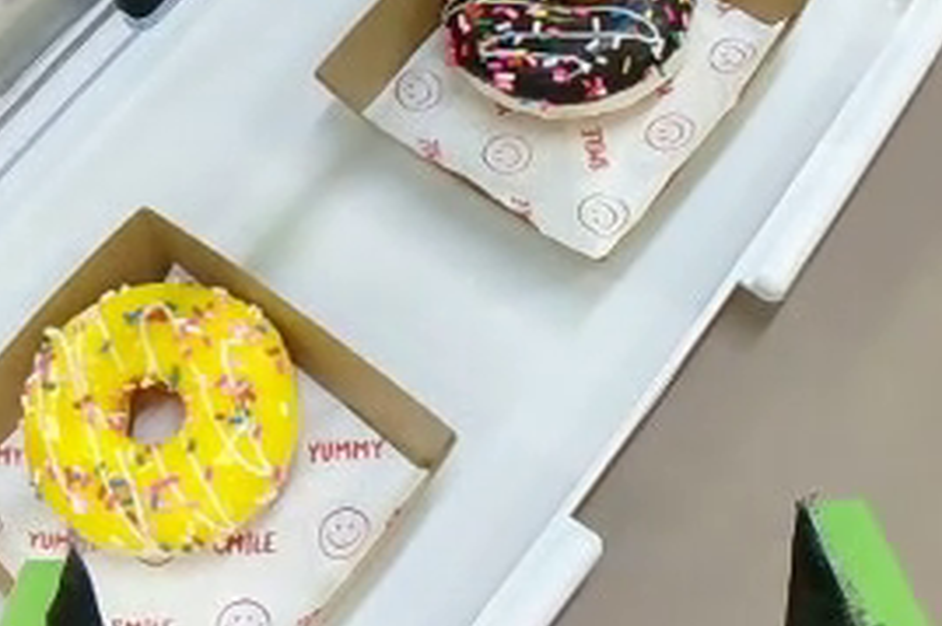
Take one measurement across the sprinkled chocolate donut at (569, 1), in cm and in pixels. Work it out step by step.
Real span ≈ 9.1 cm
Edges: (442, 3), (691, 3)
Apparent span = 691 - 442 = 249 px
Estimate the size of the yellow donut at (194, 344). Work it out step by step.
Real span ≈ 9.0 cm
Edges: (161, 285), (161, 554)
Apparent span = 554 - 285 = 269 px
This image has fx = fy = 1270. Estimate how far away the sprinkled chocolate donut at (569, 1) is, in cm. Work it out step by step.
Depth = focal length × real span / apparent span = 1270 × 9.1 / 249 = 46.4 cm
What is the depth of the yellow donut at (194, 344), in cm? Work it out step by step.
Depth = focal length × real span / apparent span = 1270 × 9.0 / 269 = 42.5 cm
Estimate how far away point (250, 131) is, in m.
0.479
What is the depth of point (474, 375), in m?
0.423
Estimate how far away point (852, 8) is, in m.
0.470
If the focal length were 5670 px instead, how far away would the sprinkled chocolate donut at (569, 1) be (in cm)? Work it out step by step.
Depth = focal length × real span / apparent span = 5670 × 9.1 / 249 = 207.2 cm
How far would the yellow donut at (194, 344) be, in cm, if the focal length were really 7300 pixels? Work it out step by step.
Depth = focal length × real span / apparent span = 7300 × 9.0 / 269 = 244.2 cm
